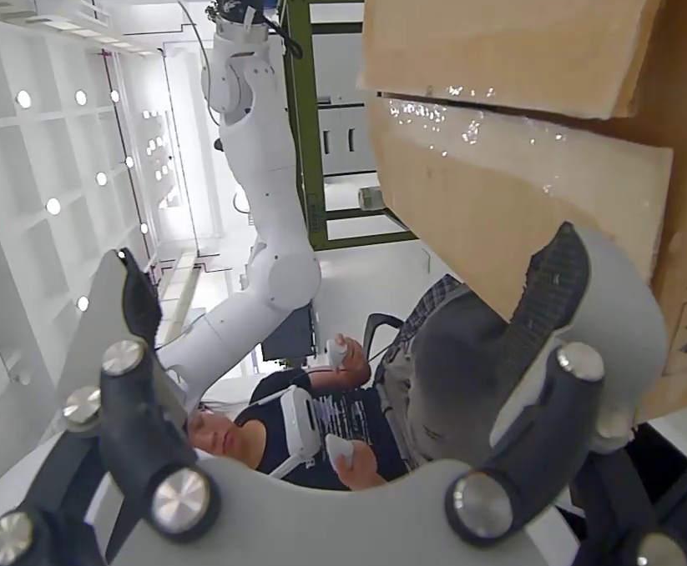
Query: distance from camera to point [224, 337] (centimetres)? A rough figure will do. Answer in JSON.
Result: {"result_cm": 62}
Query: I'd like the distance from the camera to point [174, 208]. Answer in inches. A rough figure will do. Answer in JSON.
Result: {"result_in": 287}
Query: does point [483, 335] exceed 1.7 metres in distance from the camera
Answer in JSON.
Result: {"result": false}
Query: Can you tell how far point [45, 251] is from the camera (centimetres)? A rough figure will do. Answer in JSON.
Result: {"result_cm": 517}
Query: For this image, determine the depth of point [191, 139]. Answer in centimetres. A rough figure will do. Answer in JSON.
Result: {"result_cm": 675}
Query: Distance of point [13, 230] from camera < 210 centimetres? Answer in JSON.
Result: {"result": false}
